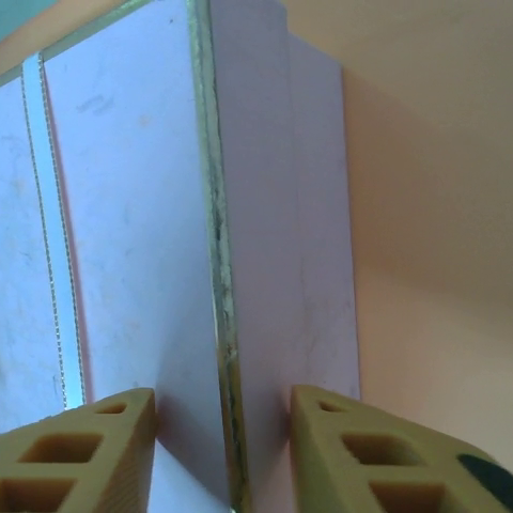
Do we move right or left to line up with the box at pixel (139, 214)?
left
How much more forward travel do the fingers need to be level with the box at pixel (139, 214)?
0.016 m
